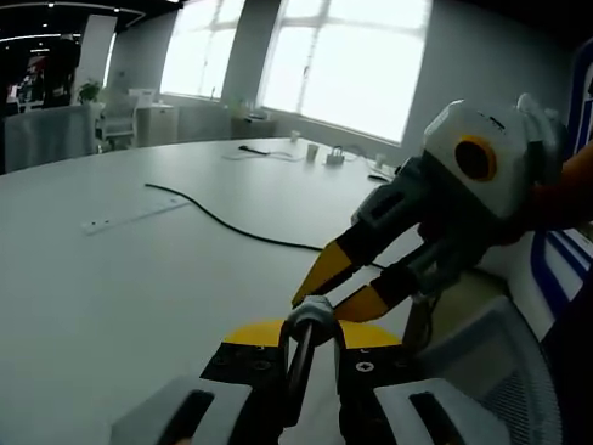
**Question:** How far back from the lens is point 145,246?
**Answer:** Around 435 millimeters

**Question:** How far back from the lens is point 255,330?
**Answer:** Around 98 millimeters

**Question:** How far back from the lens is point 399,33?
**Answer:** Around 1918 millimeters

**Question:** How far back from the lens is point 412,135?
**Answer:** Around 2182 millimeters

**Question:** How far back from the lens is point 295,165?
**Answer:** Around 1267 millimeters

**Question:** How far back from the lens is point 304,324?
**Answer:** Around 113 millimeters

